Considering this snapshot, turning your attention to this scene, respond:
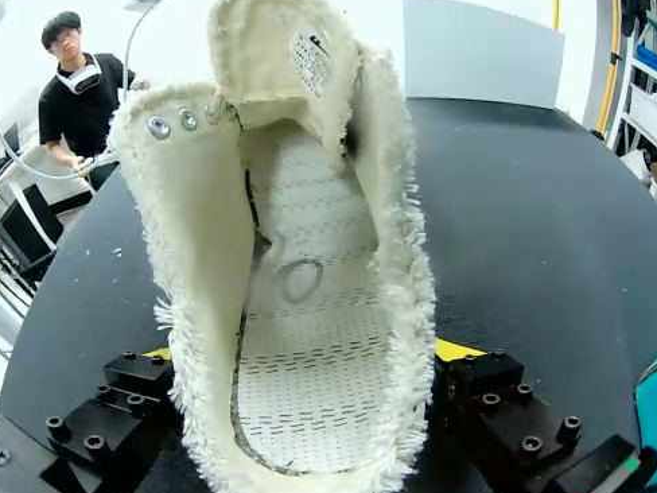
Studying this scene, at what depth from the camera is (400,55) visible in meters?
0.292

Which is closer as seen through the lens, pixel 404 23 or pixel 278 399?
pixel 278 399

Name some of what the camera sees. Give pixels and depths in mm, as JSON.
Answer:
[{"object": "shoe", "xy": [303, 326], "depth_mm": 109}]

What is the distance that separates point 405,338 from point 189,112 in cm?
11.5

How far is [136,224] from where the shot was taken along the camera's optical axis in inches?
7.22

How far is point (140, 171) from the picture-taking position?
0.073 m

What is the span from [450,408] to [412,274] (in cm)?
4.6

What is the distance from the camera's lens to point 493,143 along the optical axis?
227 millimetres

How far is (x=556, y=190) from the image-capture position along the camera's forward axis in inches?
6.86

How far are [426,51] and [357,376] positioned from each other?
352mm

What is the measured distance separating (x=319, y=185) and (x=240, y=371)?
10.5cm

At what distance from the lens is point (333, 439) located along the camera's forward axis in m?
0.076

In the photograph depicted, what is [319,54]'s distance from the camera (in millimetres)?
94

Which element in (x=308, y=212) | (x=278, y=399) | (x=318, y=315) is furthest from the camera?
(x=308, y=212)

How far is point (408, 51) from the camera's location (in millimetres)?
274

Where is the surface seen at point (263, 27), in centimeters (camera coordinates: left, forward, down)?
(2.6, 9.0, -9.0)

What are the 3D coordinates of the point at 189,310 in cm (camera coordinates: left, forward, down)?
(4.1, 7.5, 1.9)
